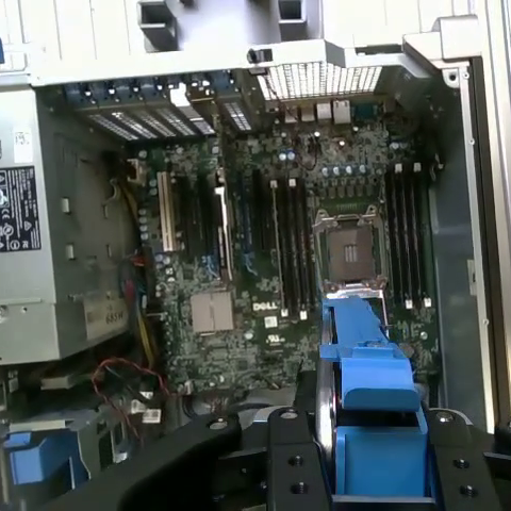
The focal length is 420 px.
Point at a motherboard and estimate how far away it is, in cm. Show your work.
Location: (295, 215)
Edges: (147, 255), (431, 241)
Size in pixels = √((431 − 147)² + (255 − 241)²) = 284 px
Actual size ≈ 31.6 cm
Depth = focal length × actual size ÷ size in pixels = 420 × 31.6 ÷ 284 = 46.7 cm
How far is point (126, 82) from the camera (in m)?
0.337
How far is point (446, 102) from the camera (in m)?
0.359
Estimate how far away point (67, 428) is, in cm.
33.6
